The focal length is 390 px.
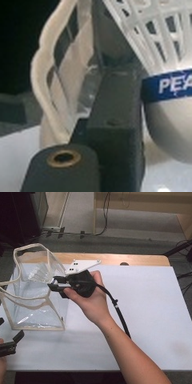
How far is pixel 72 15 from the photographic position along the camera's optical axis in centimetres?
24.8

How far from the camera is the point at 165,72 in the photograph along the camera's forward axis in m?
0.10

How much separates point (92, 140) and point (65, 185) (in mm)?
14

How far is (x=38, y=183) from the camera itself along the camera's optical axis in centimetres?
6.8

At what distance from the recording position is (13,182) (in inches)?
15.36

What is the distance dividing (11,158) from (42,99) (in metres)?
0.26

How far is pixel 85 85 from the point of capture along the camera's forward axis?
261mm

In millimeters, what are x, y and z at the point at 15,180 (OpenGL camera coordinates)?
(-76, -81, -392)

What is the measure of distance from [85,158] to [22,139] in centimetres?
36.6

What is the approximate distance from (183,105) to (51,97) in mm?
99

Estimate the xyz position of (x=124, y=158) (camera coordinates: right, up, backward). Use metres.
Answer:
(0.006, -0.013, -0.078)

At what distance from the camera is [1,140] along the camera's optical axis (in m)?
0.43

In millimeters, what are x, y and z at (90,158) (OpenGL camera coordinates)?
(-1, -12, -74)

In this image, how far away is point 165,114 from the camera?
0.10 metres

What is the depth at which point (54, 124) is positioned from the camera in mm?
160

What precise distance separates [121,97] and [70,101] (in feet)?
0.48

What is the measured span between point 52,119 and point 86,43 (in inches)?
4.76

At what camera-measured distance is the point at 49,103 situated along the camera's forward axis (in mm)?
167
